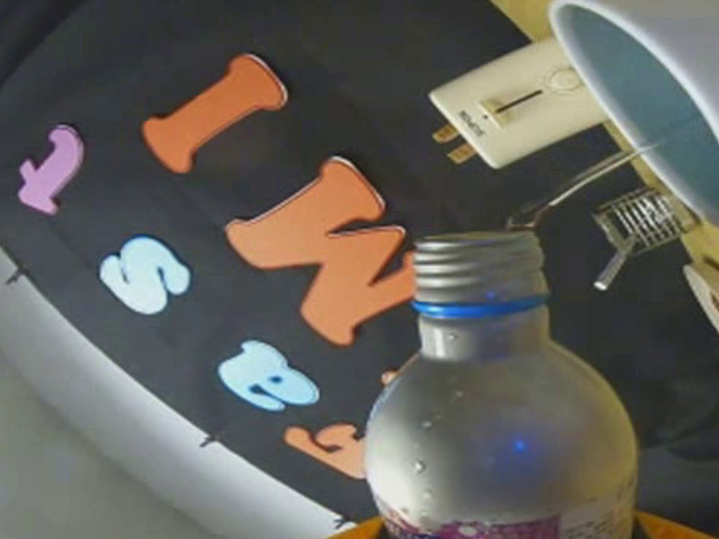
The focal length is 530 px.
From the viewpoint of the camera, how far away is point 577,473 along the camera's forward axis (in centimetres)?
8.7

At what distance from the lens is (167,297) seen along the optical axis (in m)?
1.189

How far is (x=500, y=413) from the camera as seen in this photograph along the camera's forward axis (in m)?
0.094

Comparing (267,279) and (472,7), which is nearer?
(472,7)

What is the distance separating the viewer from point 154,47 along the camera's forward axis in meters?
0.860

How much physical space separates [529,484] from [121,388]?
176.6 cm

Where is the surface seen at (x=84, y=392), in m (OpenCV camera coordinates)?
(-0.999, 0.441, 1.649)

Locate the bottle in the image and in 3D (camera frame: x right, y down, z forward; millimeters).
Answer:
(503,491), at (25, 47, 88)

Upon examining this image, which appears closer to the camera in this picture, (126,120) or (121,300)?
(126,120)

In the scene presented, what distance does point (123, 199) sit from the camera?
1046 millimetres

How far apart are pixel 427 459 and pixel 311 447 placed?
149.8 cm

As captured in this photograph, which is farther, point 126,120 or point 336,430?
point 336,430

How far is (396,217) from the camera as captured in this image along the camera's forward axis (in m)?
1.006

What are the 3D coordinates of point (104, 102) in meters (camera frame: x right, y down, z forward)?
(-0.533, -0.391, 0.929)

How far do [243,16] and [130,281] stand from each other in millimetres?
704

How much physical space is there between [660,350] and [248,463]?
140.0 cm

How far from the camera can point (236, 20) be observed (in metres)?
0.820

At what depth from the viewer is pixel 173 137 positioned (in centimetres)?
95.7

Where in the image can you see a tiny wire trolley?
(640,218)
